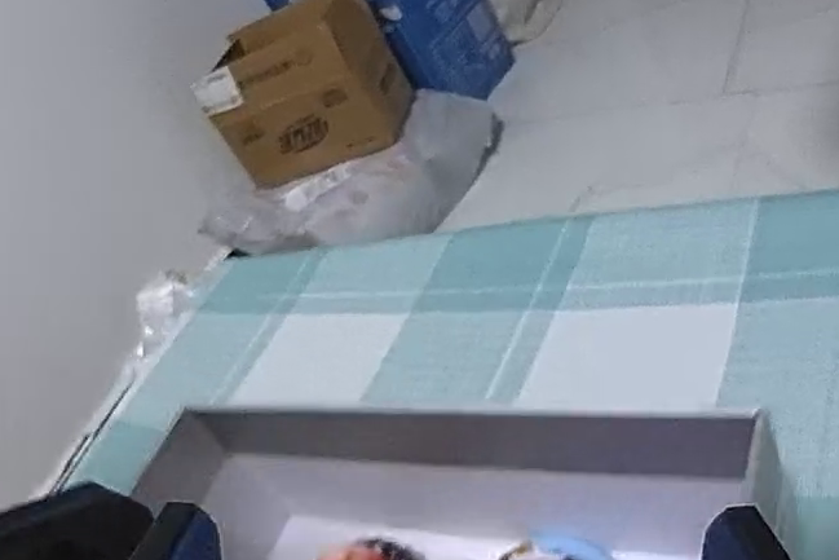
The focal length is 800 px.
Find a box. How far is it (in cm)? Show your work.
Pixel: (309, 91)
Edge pixels: (222, 135), (388, 48)
Apparent size = sqrt((388 - 222)**2 + (135 - 48)**2) = 187 px
Actual size ~ 29.0 cm
Distance = focal length * actual size / apparent size = 800 * 29.0 / 187 = 124.1 cm
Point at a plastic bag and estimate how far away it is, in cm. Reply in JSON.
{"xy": [402, 190], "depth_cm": 113.1}
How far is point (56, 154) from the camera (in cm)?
103.4
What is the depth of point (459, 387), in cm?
29.2
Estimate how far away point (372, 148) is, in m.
1.178
